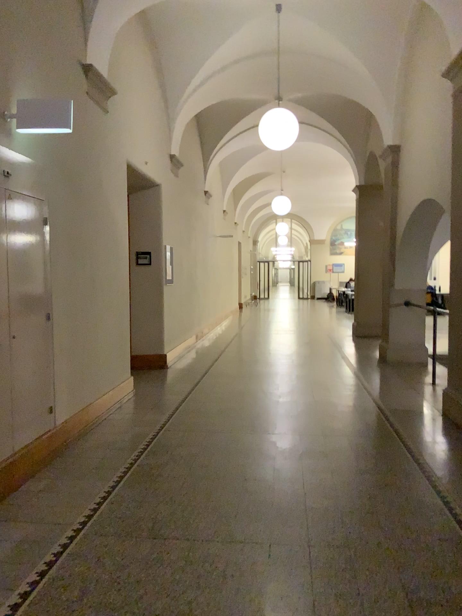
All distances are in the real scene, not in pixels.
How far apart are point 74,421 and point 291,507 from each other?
6.99ft

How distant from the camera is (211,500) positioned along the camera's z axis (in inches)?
122

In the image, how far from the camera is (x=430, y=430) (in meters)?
4.35

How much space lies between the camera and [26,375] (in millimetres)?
3484

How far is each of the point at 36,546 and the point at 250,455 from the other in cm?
170

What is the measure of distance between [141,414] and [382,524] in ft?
8.92

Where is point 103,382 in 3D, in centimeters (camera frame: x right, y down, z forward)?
(-123, 79, 497)

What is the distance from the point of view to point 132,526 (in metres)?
2.78

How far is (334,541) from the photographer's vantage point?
2.63 metres

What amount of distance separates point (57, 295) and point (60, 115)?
137cm

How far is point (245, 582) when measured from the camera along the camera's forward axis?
228 centimetres

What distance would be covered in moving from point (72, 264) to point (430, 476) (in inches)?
127

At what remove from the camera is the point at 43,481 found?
3.42 metres

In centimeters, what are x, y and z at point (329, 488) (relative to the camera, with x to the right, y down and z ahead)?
(64, 120, 326)

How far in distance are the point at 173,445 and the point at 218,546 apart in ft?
5.05

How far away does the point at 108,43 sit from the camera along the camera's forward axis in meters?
4.87

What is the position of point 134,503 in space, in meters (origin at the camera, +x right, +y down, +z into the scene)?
(-0.57, 1.21, 3.06)

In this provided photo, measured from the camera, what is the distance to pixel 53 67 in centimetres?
399
